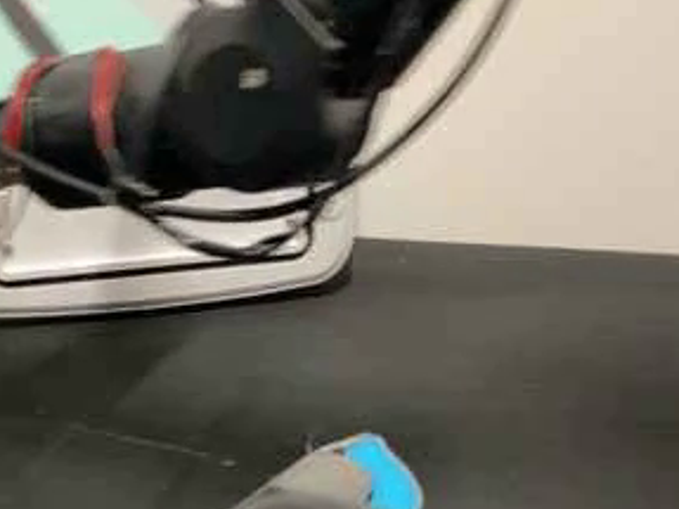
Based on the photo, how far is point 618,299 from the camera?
2.269 ft

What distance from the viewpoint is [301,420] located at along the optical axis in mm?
529

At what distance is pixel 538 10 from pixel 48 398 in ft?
1.443

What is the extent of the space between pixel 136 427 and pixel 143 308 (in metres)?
0.166

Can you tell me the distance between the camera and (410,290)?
2.339 ft

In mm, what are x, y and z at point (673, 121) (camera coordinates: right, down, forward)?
(223, -87, 770)

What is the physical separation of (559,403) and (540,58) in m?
0.315

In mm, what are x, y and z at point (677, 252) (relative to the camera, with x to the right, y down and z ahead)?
(236, 1, 789)

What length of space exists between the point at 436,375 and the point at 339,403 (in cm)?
6.2

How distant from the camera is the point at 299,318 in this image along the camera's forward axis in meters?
0.667

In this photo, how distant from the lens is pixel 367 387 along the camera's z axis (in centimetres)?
56.9

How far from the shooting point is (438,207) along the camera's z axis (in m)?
0.819

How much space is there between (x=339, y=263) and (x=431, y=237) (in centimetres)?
13.9

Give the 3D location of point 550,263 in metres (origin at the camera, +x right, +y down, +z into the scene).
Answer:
(0.145, 0.008, 0.764)

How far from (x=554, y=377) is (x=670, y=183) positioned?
0.836ft

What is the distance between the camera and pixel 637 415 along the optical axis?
0.537 m

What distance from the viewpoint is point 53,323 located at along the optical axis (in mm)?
660

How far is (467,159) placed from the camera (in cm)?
80.7
